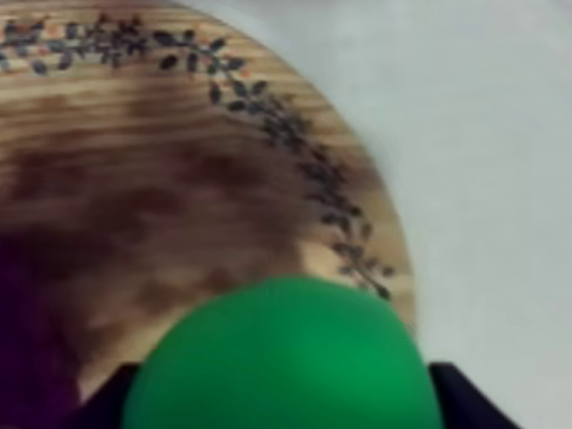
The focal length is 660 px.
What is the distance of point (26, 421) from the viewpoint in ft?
0.73

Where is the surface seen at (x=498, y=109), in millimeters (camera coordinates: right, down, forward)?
(104, -52, 310)

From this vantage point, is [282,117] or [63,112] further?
[282,117]

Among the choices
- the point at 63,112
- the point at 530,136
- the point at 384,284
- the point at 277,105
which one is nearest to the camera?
the point at 63,112

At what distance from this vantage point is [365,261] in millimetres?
289

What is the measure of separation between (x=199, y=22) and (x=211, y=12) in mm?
13

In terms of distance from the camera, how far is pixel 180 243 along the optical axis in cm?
27.1

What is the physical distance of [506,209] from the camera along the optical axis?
12.65 inches

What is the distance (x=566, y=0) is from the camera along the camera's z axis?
0.32 m

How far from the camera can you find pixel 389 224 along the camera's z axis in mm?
288

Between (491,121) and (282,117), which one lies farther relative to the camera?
(491,121)

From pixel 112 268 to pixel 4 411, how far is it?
0.244ft

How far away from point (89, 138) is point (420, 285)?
6.58 inches

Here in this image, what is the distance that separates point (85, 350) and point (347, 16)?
0.598 ft

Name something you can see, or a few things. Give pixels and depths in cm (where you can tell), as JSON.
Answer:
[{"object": "green pear", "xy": [275, 417]}, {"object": "round wooden board", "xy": [150, 187], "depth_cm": 26.3}]

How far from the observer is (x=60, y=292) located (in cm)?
26.0

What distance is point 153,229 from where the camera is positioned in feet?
0.87

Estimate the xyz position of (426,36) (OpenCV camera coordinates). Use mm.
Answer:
(65, -83, 293)
